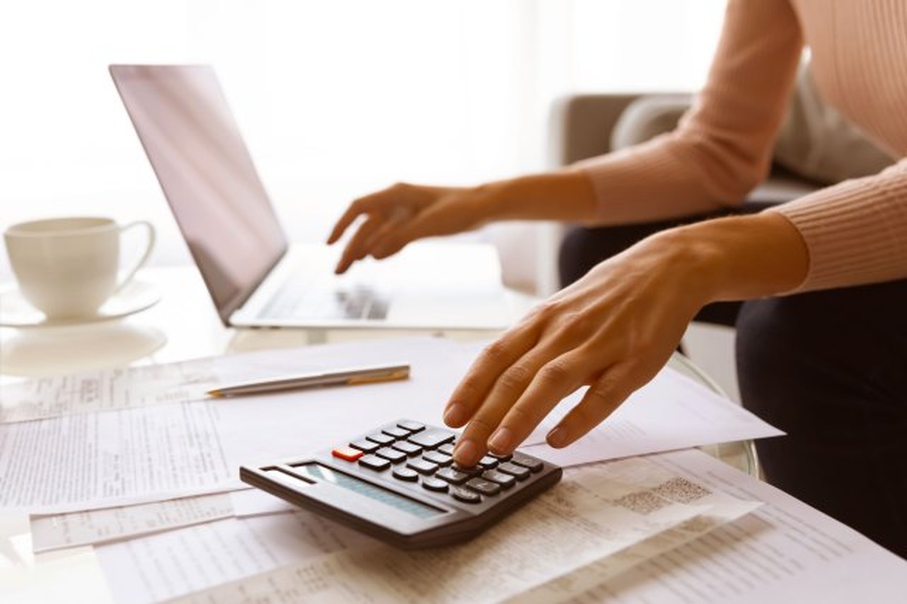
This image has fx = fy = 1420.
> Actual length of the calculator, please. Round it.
Taking its longest dimension, the calculator measures about 0.16 metres.
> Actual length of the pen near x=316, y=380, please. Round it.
Taking its longest dimension, the pen near x=316, y=380 measures about 0.13 metres.
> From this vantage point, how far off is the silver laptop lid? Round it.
The silver laptop lid appears at a camera distance of 1.22 metres.
